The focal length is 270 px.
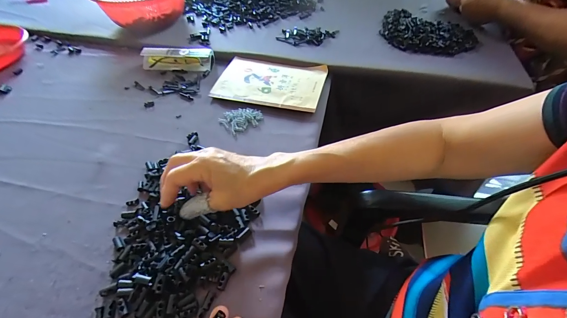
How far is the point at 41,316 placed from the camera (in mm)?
286

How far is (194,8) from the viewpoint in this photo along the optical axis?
30.91 inches

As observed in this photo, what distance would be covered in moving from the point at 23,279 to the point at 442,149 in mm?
510

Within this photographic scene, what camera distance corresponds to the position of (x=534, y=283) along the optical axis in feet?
0.649

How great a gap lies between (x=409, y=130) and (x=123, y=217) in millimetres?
382

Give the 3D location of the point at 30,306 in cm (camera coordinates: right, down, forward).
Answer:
(-27.9, 16.2, 29.3)

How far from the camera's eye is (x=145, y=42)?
2.183 feet

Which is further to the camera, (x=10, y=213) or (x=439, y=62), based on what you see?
(x=439, y=62)

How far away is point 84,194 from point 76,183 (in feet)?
0.091

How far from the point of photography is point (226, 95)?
517 mm

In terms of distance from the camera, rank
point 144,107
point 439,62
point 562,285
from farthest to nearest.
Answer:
point 439,62 → point 144,107 → point 562,285

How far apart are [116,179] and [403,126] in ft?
1.361

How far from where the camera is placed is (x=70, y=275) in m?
0.313

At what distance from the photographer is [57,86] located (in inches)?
22.56

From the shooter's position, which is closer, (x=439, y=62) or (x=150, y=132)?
(x=150, y=132)

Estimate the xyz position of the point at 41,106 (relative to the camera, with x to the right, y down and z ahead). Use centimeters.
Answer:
(-48.1, -10.4, 52.8)

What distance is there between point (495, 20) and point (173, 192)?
31.55 inches

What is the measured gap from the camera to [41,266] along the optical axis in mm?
319

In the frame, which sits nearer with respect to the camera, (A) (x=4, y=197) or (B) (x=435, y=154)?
(B) (x=435, y=154)

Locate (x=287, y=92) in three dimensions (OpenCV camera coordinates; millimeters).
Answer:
(8, -128, 517)

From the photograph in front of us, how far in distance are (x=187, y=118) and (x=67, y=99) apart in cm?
27.2

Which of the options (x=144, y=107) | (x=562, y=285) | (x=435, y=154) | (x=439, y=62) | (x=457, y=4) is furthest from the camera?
(x=457, y=4)

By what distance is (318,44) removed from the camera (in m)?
0.634
